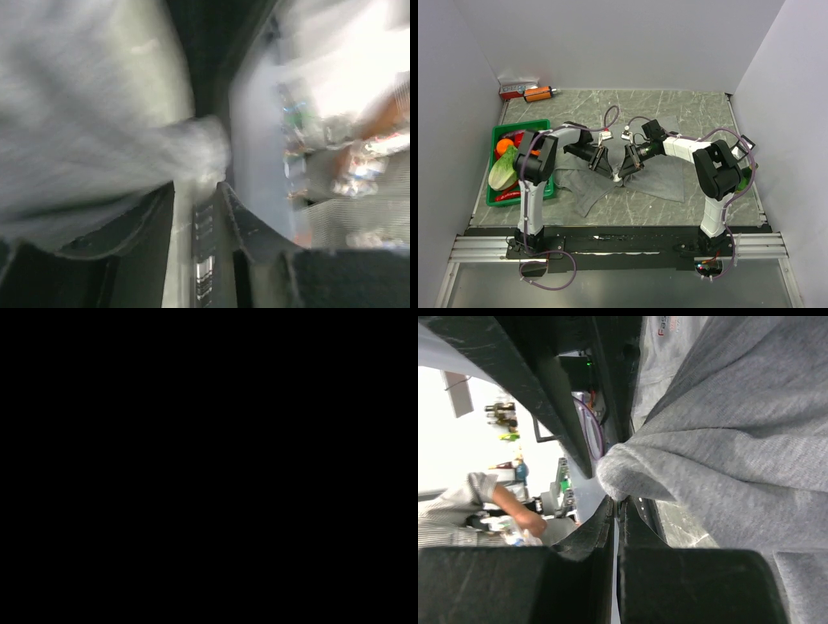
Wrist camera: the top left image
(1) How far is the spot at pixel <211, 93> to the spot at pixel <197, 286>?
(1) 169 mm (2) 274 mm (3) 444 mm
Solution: (2) 274 mm
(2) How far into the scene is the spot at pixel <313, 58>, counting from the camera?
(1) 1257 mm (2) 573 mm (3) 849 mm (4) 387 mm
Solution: (1) 1257 mm
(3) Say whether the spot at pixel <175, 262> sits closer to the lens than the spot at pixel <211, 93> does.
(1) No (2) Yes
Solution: (1) No
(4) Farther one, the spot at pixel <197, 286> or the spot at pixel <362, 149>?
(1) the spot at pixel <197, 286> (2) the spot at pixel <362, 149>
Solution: (2) the spot at pixel <362, 149>
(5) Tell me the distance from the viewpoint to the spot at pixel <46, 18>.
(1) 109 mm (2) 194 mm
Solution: (2) 194 mm
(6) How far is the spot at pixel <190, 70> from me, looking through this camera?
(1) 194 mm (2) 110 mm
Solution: (2) 110 mm
